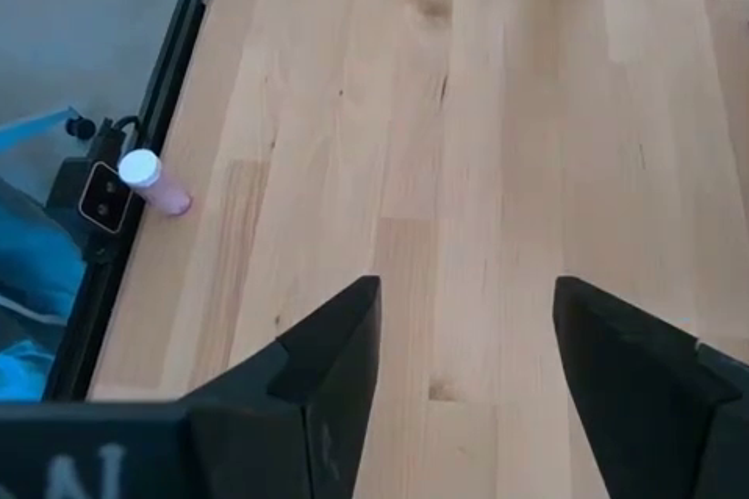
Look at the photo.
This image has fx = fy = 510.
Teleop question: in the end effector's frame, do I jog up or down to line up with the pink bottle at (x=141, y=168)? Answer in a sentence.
To aim directly at the pink bottle at (x=141, y=168), the end effector must shift, in its own frame, down.

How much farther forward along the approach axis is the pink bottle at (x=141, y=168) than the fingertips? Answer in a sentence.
Moving straight along its axis, the tool tip reaches the level of the pink bottle at (x=141, y=168) after 0.236m.

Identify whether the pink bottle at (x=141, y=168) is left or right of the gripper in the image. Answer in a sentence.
From the hand's current position, the pink bottle at (x=141, y=168) is to the left.

